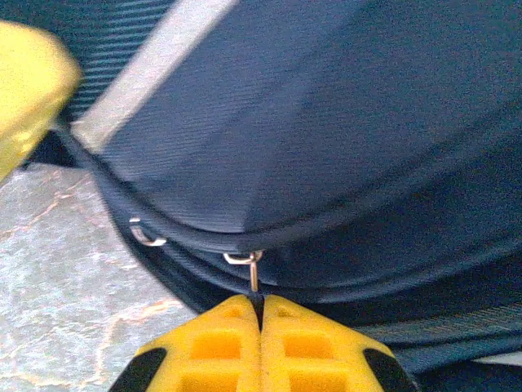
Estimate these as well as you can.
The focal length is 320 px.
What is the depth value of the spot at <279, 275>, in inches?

4.6 inches.

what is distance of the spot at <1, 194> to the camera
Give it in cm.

23.9 centimeters.

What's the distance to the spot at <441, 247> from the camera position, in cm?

10.3 centimeters.

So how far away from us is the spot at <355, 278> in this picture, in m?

0.112 meters.

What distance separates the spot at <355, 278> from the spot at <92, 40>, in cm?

11.0 centimeters.

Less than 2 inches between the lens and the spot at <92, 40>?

Nope.

